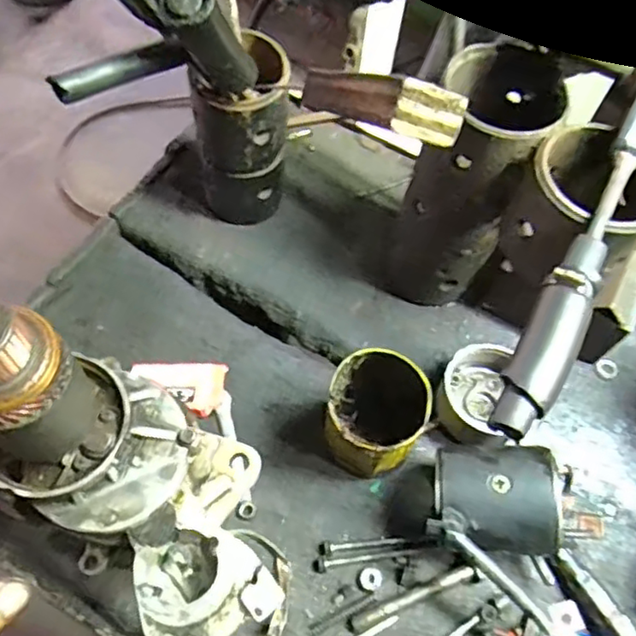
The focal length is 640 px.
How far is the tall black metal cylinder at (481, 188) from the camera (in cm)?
53.5
